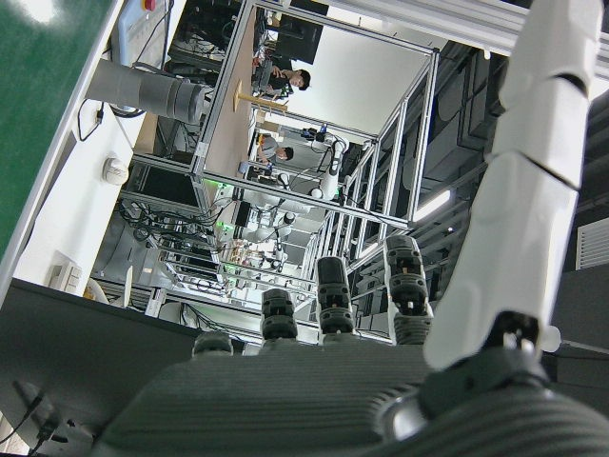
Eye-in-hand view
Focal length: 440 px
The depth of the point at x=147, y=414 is 13.0 cm.
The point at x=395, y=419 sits 9.9 cm from the camera.
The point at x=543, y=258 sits 9.6 cm from the camera.
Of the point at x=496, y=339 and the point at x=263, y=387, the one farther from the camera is the point at x=263, y=387.
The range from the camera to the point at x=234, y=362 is 14.6 cm.
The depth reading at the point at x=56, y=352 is 47.3 cm.
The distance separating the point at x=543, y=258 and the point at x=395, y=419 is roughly 4.9 cm.
